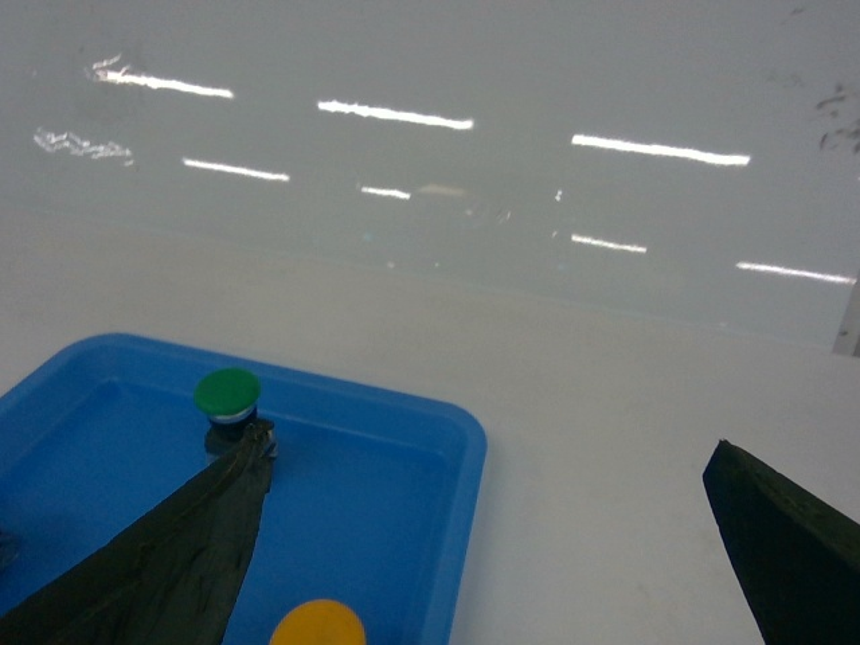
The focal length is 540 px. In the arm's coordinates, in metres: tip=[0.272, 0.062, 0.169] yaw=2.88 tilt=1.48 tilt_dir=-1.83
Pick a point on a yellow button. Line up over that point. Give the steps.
Yellow button: at (319, 624)
Going straight down, the gripper lands: below the image
Offset right in the image ≈ -0.054 m
Offset up in the image ≈ 0.042 m
Image right, in the arm's axes = (cos(yaw), sin(yaw)) = (cos(2.88), sin(2.88)) = (-0.966, 0.259)
Image up, in the arm's axes = (-sin(yaw), cos(yaw)) = (-0.259, -0.966)
Move = offset right × image right + offset up × image up = -0.054 × (-0.966, 0.259) + 0.042 × (-0.259, -0.966) = (0.041, -0.055) m
Goal = tip + move = (0.272, 0.062) + (0.041, -0.055) = (0.313, 0.007) m
Length of the move = √(0.041² + (-0.055)²) = 0.069 m
Already lined up (within 0.02 m)? 0.069 ≥ 0.02, so no
